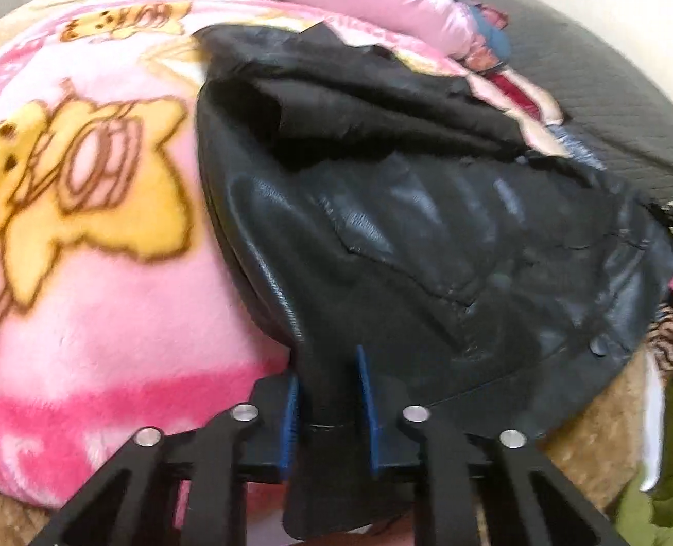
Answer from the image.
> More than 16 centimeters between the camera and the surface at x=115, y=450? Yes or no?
No.
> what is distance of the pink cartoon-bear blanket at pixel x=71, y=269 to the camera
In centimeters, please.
10.7 centimeters.
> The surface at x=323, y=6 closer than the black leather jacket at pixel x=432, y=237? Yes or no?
No.
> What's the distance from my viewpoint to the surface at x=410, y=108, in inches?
10.3 inches.
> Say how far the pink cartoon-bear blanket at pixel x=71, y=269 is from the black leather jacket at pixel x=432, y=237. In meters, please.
0.194 meters.
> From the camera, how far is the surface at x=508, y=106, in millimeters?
833 millimeters.
